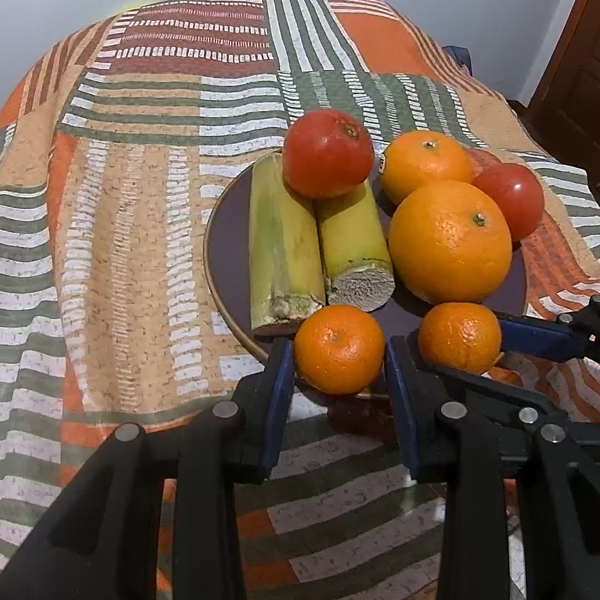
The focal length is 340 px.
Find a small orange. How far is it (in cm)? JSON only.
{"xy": [339, 344], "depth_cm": 11.5}
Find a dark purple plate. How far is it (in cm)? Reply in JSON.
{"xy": [226, 270], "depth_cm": 16.3}
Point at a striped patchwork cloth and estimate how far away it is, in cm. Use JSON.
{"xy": [60, 307], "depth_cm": 12.3}
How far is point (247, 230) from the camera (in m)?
0.181
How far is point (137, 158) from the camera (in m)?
0.200
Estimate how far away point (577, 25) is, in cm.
117.6
